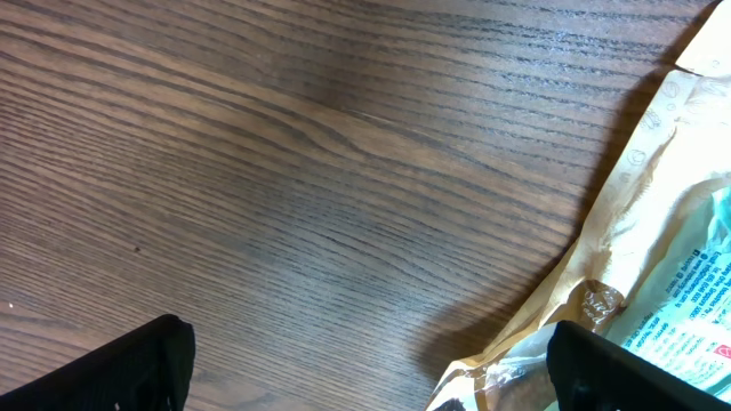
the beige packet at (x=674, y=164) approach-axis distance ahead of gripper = 5.0 centimetres
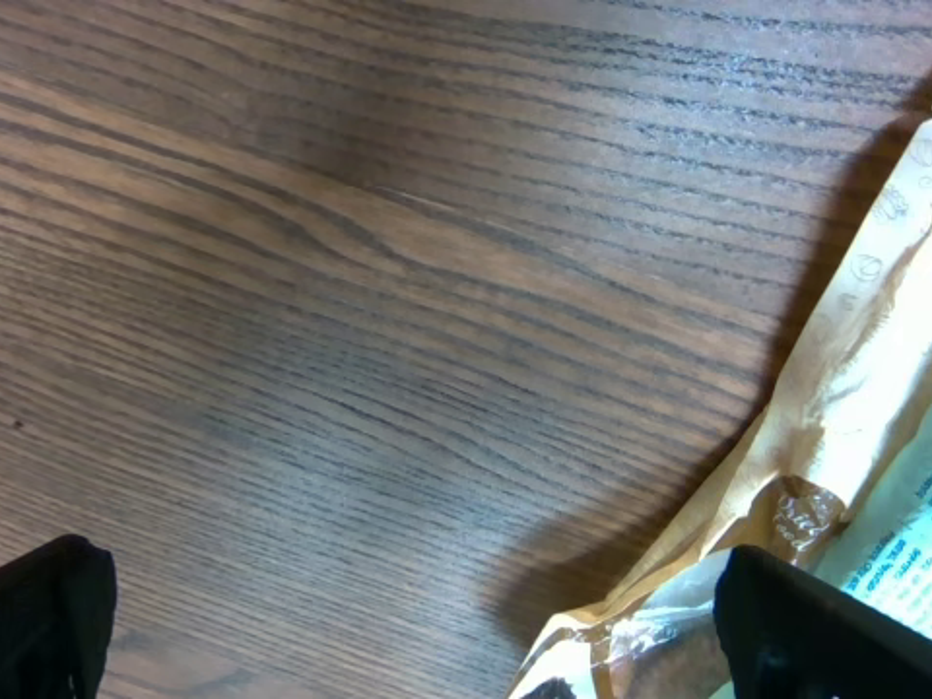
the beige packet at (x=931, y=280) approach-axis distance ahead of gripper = 5.0 centimetres
